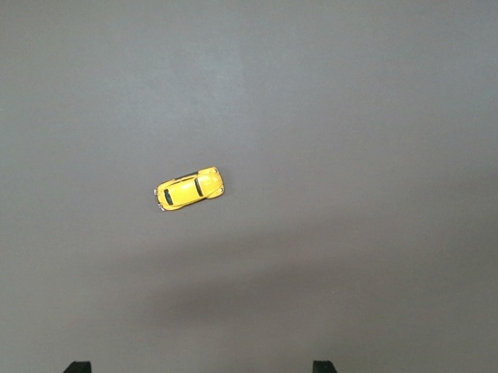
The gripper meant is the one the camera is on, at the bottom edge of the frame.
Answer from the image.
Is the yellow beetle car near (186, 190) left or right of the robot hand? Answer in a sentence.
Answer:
I'd say left.
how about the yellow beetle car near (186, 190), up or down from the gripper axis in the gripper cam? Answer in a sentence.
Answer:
Move the hand up.
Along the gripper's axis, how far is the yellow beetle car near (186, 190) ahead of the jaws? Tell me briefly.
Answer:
Close to 42.7 cm.
